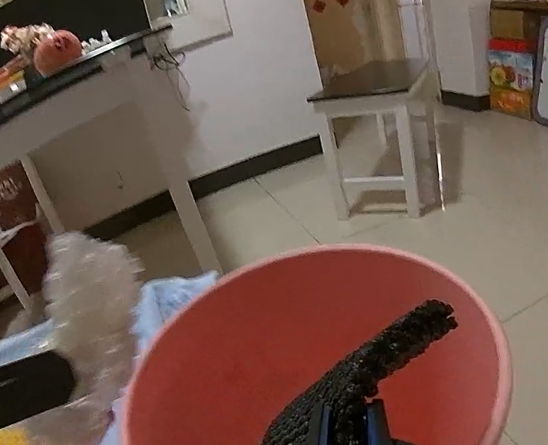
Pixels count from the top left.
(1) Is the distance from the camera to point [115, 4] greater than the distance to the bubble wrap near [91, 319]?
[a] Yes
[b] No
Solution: [a] Yes
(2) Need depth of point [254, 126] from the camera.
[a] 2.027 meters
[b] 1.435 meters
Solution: [a] 2.027 meters
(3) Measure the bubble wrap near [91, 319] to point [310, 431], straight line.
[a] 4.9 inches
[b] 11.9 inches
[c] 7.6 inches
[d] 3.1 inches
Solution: [d] 3.1 inches
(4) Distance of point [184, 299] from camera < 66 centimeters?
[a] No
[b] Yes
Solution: [b] Yes
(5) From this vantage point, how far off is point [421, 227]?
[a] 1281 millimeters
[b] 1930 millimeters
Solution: [a] 1281 millimeters
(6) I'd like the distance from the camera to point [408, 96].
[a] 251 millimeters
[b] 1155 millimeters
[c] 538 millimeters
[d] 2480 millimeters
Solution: [b] 1155 millimeters
